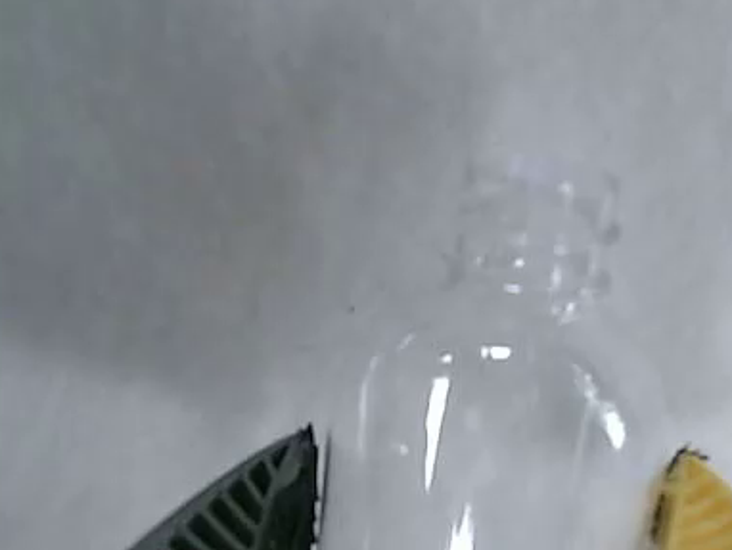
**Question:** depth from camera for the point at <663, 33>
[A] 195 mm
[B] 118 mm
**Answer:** [B]

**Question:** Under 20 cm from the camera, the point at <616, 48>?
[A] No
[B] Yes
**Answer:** [B]

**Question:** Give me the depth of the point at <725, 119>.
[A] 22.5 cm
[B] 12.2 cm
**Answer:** [B]

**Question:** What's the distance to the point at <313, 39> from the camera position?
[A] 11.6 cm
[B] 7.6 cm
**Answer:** [A]

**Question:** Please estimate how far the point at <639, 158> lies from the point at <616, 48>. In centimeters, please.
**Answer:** 1.5 cm

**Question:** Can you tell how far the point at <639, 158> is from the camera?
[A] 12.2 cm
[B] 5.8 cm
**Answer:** [A]

